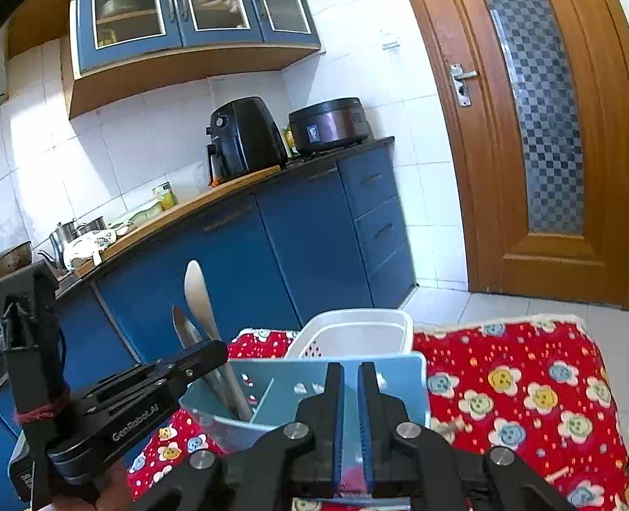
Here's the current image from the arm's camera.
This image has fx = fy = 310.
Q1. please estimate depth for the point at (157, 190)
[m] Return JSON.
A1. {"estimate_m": 1.02}

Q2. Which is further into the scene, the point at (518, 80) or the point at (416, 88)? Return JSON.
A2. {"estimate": "point at (416, 88)"}

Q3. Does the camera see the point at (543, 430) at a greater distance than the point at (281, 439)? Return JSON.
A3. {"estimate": true}

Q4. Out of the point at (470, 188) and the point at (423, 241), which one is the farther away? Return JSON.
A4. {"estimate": "point at (423, 241)"}

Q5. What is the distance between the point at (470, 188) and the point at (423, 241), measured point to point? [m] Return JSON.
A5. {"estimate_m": 0.38}

